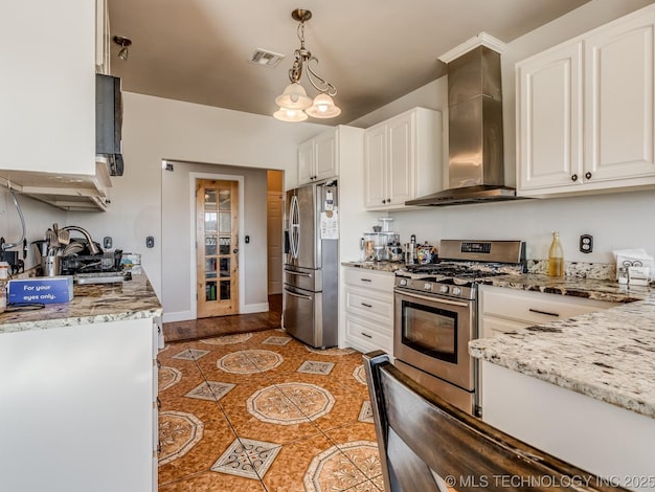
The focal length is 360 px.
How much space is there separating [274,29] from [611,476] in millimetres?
2885

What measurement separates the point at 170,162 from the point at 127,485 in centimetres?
418

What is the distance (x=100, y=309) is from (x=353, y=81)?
296 cm

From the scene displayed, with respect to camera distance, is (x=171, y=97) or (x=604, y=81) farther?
(x=171, y=97)

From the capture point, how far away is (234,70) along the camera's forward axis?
3166 mm

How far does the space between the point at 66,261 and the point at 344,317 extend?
245 centimetres

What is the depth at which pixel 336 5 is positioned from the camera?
7.54 ft

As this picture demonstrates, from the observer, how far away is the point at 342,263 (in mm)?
3719

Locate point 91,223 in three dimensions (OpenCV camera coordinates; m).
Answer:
(-2.29, -0.22, 3.47)

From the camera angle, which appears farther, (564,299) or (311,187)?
(311,187)

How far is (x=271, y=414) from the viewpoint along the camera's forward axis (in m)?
2.34

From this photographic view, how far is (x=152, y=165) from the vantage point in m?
3.69

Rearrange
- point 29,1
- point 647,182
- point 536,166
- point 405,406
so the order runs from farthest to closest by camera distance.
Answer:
point 536,166 → point 647,182 → point 29,1 → point 405,406

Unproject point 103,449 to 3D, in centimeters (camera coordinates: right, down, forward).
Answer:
(-83, 75, 132)

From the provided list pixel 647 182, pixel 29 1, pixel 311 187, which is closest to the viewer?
pixel 29 1

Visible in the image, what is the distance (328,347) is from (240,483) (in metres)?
2.04

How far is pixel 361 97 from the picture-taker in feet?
12.7

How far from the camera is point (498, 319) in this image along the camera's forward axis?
7.33 feet

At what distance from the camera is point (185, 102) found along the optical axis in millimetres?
3814

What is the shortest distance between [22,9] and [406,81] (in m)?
2.95

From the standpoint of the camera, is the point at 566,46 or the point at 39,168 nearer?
the point at 39,168

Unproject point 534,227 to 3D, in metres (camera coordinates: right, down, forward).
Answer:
(1.52, -0.13, 2.66)

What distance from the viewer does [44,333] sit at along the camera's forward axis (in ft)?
4.07
